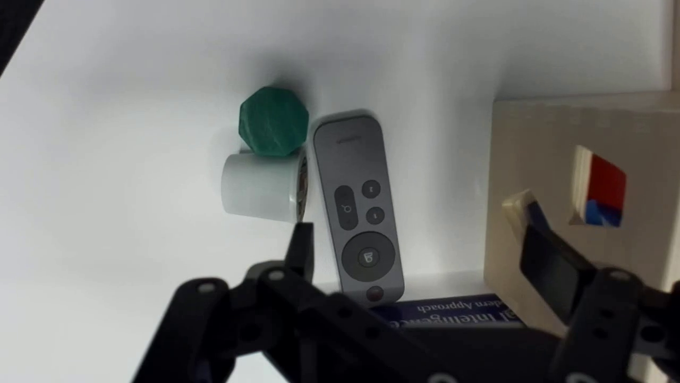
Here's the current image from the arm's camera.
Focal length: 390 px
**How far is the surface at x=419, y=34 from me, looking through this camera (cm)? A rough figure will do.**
25 cm

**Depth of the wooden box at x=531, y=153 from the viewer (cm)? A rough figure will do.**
23 cm

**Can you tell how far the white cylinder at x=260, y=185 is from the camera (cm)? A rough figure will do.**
23 cm

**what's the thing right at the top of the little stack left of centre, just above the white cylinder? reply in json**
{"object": "green faceted block"}

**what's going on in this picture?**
a black gripper is held over a white surface with a grey remote, a white cylinder, a green faceted object, a blue book and a wooden box with holes in it.

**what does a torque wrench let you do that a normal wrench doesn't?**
it lets you tighten a bolt to a specific set torque.

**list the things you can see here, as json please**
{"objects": ["green faceted object", "white cylinder", "grey remote control", "blue book", "wooden box with cut-out holes", "black gripper"]}

